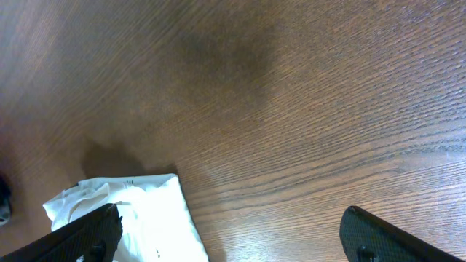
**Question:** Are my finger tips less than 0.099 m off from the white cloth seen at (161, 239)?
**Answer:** No

